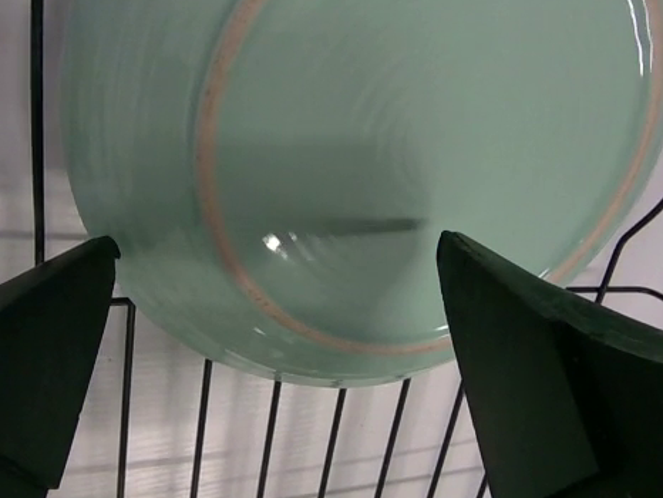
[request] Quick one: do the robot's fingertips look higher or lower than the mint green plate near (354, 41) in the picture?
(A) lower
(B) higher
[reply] (A)
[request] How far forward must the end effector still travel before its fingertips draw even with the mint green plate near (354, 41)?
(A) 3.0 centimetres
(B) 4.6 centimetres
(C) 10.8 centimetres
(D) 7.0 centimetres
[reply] (A)
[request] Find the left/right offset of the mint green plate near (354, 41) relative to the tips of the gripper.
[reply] right by 2.0 centimetres
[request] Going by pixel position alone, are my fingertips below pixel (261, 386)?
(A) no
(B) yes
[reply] (A)
